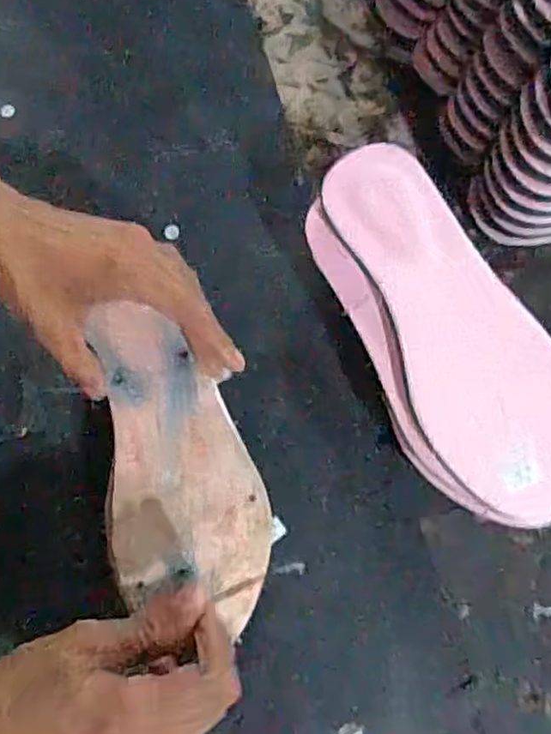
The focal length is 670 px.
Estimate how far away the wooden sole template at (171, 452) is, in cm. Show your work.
Opposite edges: (119, 302), (146, 600)
True span: about 18.4 cm
Apparent span = sqrt((146 - 119)^2 + (600 - 302)^2) = 299 px
Distance from the camera = focal length * true span / apparent span = 670 * 18.4 / 299 = 41.2 cm
